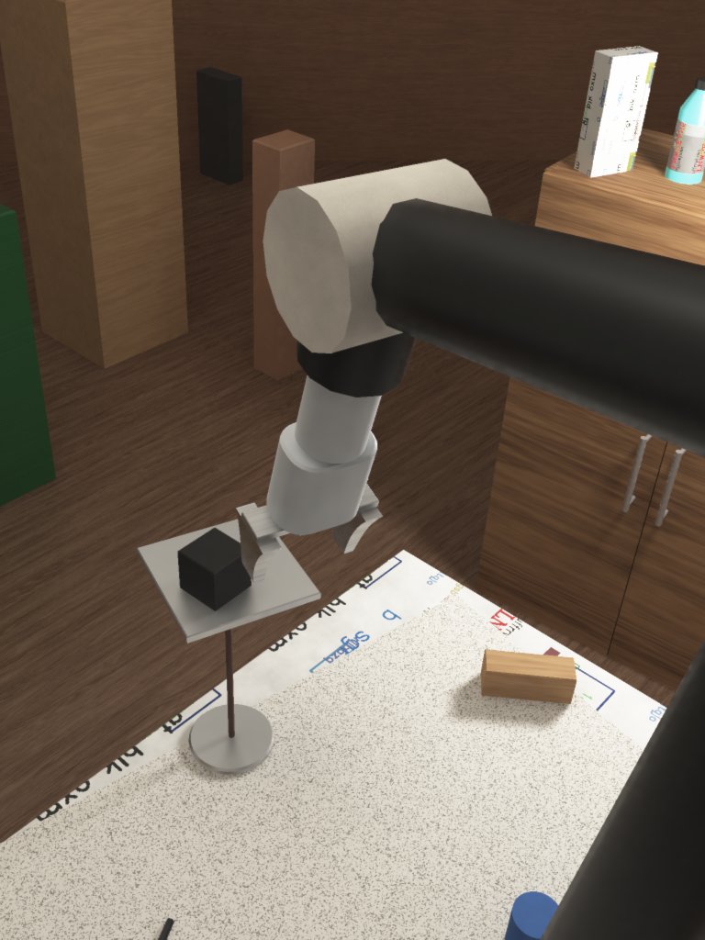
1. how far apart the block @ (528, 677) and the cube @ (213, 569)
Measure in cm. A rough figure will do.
40 cm or so.
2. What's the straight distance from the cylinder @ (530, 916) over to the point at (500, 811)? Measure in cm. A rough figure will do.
14 cm
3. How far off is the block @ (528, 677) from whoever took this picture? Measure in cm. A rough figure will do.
Around 106 cm.
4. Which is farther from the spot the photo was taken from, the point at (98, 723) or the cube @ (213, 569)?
Farther: the point at (98, 723)
